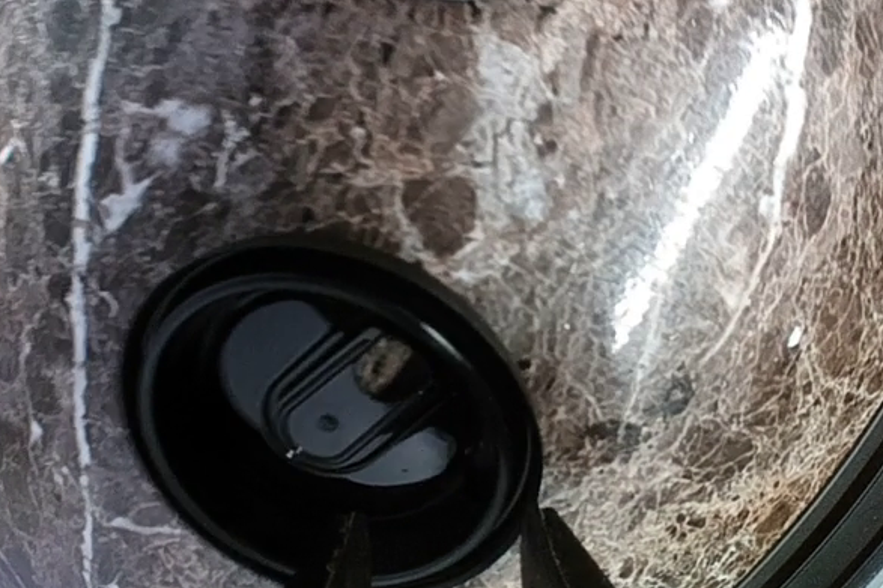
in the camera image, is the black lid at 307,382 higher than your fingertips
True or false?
True
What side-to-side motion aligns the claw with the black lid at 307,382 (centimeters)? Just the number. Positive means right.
-3.2
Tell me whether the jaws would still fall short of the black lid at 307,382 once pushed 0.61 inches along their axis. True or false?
True
